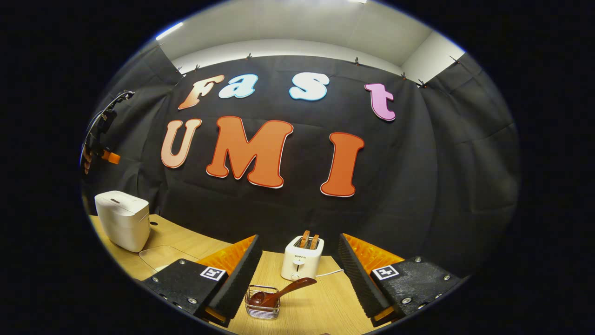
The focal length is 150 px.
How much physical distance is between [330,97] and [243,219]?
76.5 centimetres

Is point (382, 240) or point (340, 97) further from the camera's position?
point (340, 97)

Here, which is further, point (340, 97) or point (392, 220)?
point (340, 97)

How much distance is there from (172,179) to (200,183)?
0.207m

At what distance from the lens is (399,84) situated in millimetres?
687

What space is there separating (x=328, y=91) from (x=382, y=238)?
85.3cm

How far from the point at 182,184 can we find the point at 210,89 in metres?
0.632

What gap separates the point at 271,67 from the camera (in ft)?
2.179

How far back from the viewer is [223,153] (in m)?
0.587

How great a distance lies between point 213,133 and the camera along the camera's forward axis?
595 mm

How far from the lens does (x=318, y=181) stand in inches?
23.69

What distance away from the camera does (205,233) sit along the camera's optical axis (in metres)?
0.596

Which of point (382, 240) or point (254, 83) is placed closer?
point (382, 240)

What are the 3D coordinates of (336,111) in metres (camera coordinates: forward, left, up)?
(0.629, -0.175, 0.310)

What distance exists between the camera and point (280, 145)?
60.3 centimetres

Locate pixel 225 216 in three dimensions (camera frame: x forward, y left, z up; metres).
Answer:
(0.591, 0.333, -0.238)

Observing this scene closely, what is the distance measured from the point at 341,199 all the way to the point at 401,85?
993 mm

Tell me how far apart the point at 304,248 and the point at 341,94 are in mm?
793

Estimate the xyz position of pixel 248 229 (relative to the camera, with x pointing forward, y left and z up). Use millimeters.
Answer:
(599, 225, -300)

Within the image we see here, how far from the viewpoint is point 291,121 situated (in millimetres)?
619

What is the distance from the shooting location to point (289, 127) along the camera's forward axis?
0.611 meters
